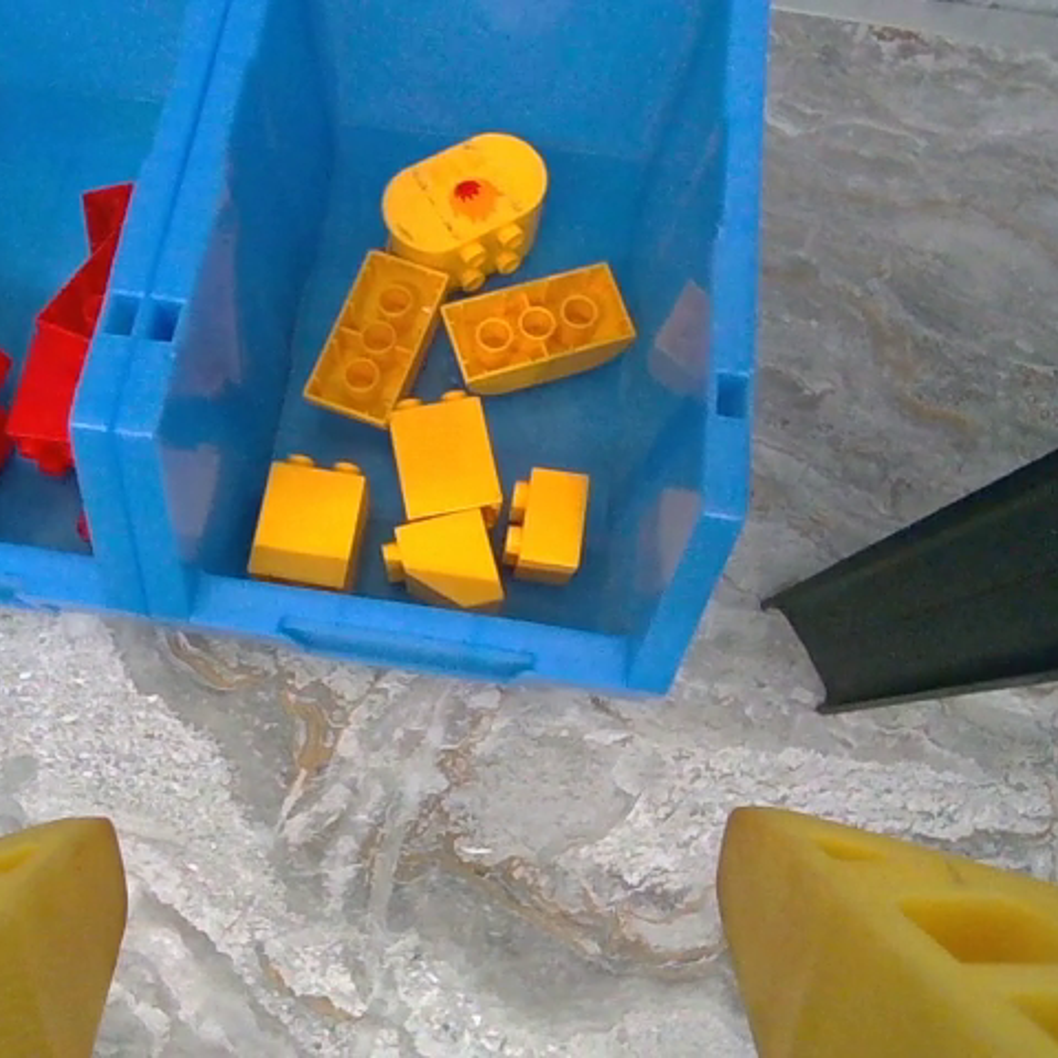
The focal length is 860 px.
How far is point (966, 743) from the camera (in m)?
0.291
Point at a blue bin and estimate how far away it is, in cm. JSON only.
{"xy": [638, 98], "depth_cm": 31.0}
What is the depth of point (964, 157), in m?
0.357
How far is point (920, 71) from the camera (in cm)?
36.9
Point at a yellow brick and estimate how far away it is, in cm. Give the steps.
Pixel: (314, 512)
Edges: (260, 511), (361, 532)
Apparent size = sqrt((361 - 260)^2 + (532 - 511)^2) = 103 px
Real size: about 3.4 cm
Depth = focal length * real size / apparent size = 860 * 3.4 / 103 = 28.4 cm
